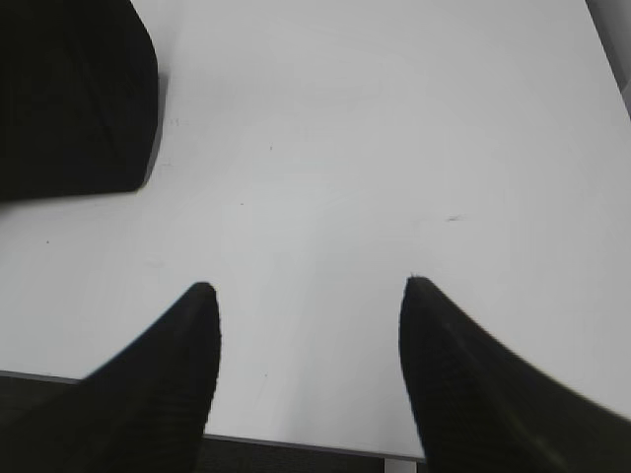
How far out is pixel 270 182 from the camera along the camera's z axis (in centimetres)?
42.3

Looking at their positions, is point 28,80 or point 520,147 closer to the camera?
point 28,80

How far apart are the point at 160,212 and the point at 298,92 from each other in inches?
7.20

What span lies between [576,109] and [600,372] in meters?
0.258

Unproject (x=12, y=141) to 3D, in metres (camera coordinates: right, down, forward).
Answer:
(-0.219, -0.055, 0.350)

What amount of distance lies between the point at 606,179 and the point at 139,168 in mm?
403

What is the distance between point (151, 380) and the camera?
7.6cm

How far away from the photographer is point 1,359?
340mm

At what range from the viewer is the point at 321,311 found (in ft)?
1.180

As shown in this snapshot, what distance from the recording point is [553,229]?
15.73 inches

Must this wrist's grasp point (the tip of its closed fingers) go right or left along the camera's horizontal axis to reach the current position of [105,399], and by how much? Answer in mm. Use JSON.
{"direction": "left", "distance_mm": 30}

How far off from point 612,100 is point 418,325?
0.481 meters

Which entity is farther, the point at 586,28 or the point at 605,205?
the point at 586,28

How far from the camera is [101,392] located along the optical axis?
73mm

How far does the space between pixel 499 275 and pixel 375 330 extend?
0.109 meters

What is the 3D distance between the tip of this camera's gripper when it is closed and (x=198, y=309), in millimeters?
32

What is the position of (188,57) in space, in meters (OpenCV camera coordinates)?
(-0.135, -0.169, 0.510)

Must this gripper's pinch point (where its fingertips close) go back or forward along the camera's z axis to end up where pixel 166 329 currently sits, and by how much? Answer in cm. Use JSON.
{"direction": "back", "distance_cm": 2.9}

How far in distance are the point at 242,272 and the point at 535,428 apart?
1.068 ft

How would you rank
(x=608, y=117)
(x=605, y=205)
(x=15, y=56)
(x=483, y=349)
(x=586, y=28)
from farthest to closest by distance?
(x=586, y=28) > (x=608, y=117) > (x=605, y=205) > (x=15, y=56) > (x=483, y=349)

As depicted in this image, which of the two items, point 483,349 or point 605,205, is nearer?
point 483,349

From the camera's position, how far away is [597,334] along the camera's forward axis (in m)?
0.352

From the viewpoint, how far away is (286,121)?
46.3 centimetres

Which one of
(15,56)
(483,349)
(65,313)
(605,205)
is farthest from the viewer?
(605,205)

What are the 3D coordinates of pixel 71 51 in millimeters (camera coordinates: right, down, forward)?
(-160, -109, 318)

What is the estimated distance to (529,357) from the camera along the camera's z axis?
0.343 meters

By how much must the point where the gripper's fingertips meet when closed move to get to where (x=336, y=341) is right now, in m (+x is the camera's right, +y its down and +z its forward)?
(0.015, 0.063, 0.227)
